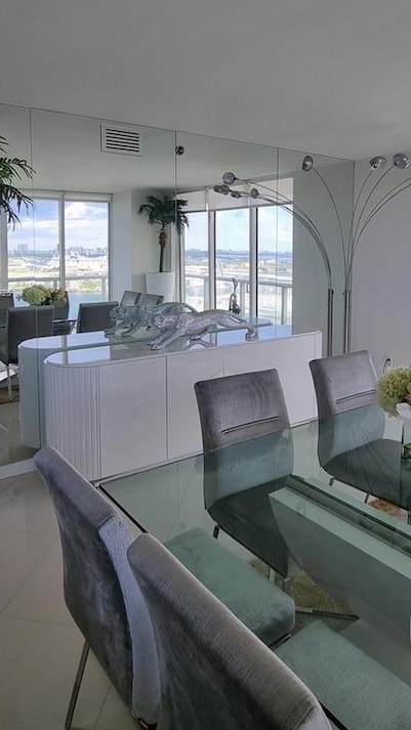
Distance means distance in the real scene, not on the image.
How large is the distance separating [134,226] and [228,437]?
2002 millimetres

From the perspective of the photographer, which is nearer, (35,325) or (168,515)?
(168,515)

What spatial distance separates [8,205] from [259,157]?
239 cm

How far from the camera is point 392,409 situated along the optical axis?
7.30ft

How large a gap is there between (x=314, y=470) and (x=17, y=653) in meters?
1.41

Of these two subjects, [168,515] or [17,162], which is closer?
[168,515]

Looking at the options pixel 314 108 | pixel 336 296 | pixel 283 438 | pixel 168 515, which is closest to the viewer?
pixel 168 515

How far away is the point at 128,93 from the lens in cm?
297

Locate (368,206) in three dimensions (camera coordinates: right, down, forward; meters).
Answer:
(1.78, -1.75, 5.36)

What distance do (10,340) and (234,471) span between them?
6.50 feet

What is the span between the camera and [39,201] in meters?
3.36

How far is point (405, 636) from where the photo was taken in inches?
59.9

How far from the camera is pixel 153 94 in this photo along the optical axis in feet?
9.83

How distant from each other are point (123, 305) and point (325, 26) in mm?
2407

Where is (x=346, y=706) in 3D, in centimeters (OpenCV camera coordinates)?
(32, 75, 127)

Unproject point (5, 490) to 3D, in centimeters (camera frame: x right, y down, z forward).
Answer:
(-131, 80, 349)

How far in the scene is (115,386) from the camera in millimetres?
3466

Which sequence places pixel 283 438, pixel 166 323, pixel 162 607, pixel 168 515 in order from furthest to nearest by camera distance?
pixel 166 323, pixel 283 438, pixel 168 515, pixel 162 607

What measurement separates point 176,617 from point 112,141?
3.44 meters

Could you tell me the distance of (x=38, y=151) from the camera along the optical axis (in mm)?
3302

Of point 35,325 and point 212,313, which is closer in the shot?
point 35,325

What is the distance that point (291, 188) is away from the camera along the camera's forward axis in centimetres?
474

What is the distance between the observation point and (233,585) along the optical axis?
171cm
